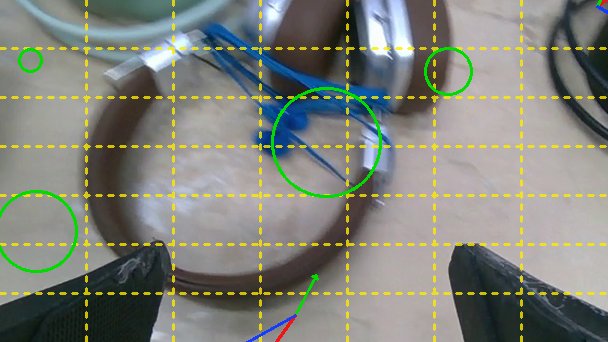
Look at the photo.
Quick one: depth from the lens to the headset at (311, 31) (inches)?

9.3 inches

